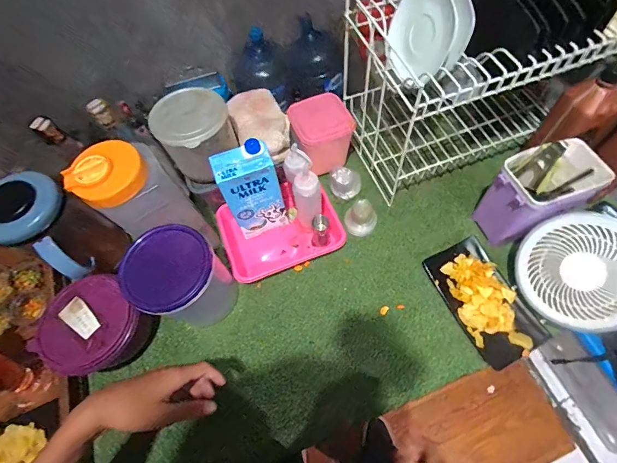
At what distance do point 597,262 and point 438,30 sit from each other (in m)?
0.436

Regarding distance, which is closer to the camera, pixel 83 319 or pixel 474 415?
pixel 83 319

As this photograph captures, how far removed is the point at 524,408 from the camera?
3.849ft

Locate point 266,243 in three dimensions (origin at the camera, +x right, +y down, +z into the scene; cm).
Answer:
(-8.3, 2.5, 71.0)

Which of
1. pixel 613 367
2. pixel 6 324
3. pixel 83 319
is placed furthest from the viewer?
pixel 613 367

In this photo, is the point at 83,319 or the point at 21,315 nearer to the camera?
the point at 83,319

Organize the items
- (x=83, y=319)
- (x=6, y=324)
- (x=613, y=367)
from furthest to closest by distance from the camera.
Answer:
(x=613, y=367)
(x=6, y=324)
(x=83, y=319)

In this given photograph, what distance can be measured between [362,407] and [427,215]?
1.270ft

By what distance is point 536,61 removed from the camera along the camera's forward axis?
1.617 feet

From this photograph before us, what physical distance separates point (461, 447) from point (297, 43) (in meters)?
1.841

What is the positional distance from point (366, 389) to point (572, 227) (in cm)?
43.6

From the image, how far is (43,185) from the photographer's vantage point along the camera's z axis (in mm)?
551

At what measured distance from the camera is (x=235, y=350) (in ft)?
2.050

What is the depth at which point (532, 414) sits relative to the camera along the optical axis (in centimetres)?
116.2

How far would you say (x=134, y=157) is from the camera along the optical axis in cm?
47.4

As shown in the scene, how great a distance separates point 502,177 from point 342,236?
0.295m

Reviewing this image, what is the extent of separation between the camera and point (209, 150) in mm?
585

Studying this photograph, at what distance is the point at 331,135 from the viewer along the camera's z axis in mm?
686

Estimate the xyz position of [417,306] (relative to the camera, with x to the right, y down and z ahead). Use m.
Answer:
(0.202, 0.138, 0.627)

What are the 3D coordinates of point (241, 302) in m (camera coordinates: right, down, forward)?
(-0.125, 0.133, 0.662)

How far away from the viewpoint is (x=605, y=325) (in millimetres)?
515

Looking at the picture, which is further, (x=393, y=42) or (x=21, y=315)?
(x=21, y=315)

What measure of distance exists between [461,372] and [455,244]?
0.233 metres
